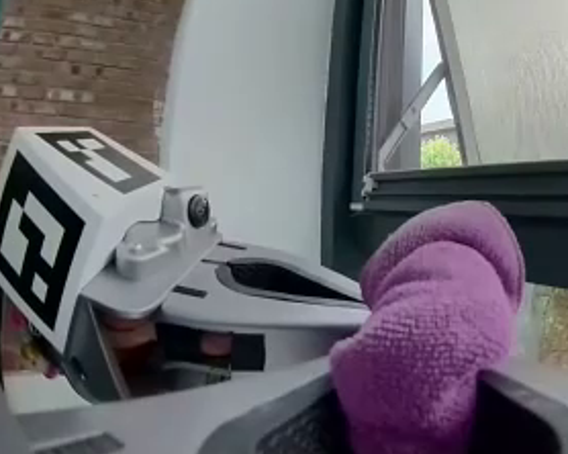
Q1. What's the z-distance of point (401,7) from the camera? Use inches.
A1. Its depth is about 20.1 inches.

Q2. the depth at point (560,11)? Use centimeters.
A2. The camera is 29.1 centimeters from point (560,11).

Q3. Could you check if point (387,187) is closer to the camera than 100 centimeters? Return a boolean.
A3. True

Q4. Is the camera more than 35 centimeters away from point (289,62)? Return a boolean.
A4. True

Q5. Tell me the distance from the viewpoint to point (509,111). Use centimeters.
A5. Roughly 44.1 centimeters.

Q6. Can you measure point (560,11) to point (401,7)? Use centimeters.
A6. I get 32.1 centimeters.

